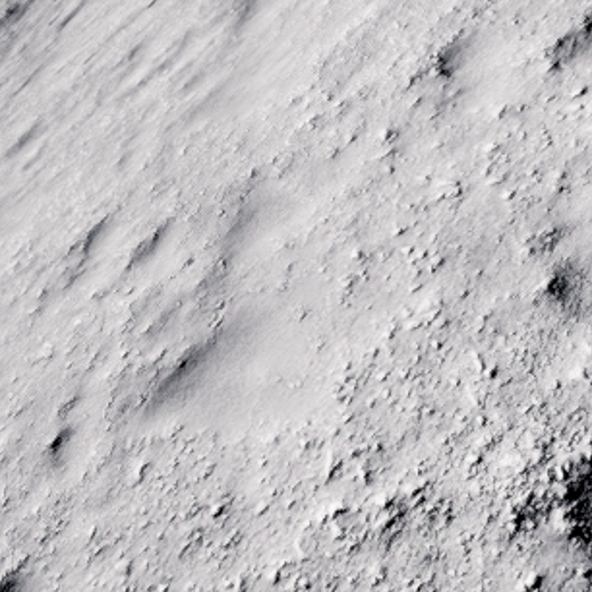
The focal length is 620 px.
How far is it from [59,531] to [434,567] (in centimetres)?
296

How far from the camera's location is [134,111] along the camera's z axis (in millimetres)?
8941

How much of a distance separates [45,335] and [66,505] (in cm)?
233

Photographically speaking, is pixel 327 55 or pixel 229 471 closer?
pixel 229 471

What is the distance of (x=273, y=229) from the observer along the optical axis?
5.80 meters

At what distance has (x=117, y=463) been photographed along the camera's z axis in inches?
186

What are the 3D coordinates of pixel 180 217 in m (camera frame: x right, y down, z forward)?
(-1.25, -0.78, 6.67)

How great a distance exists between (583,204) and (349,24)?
4051mm

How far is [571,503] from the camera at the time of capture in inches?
123

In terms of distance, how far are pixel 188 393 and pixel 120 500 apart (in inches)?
39.5

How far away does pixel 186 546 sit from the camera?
3959mm

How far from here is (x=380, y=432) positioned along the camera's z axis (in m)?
3.90

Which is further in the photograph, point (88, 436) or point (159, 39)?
point (159, 39)

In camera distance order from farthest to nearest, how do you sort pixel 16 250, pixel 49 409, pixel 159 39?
pixel 159 39 → pixel 16 250 → pixel 49 409

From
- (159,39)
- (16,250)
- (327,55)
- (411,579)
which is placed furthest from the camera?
(159,39)

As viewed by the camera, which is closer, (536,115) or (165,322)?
(536,115)

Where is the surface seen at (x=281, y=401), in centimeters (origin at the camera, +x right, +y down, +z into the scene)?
(-12, 79, 445)

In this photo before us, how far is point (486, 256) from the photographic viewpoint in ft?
14.5

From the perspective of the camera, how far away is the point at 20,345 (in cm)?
653

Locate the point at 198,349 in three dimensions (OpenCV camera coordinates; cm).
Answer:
(-85, 48, 521)

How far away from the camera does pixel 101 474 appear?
4719mm

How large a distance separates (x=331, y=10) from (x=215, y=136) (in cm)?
196

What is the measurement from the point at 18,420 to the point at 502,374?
4.41 m
